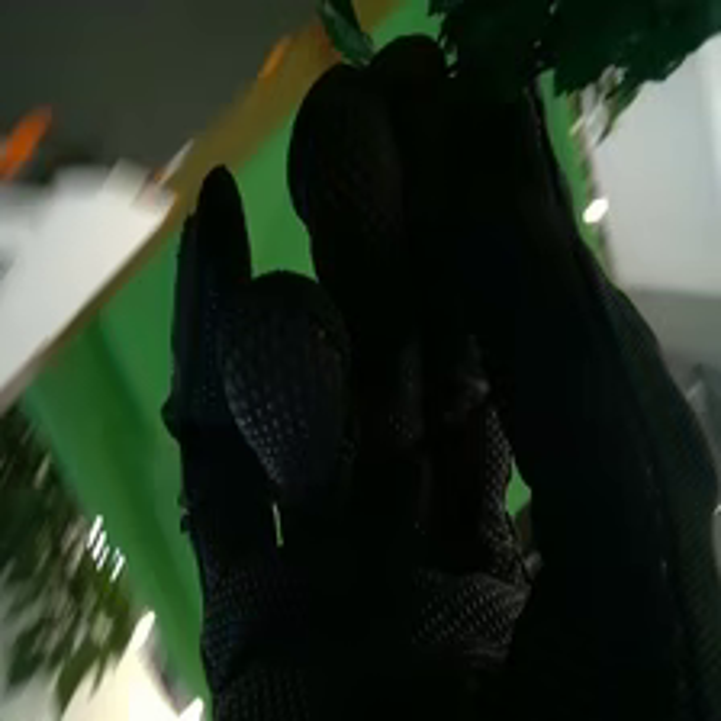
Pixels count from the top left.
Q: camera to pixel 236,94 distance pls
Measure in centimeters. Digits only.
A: 30.6
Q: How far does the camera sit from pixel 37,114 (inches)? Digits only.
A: 6.7
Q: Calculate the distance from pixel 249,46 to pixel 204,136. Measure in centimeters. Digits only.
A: 7.3
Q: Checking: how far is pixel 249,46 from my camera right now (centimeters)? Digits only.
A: 27.1
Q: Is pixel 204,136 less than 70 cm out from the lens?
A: Yes
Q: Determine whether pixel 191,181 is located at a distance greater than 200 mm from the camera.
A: Yes
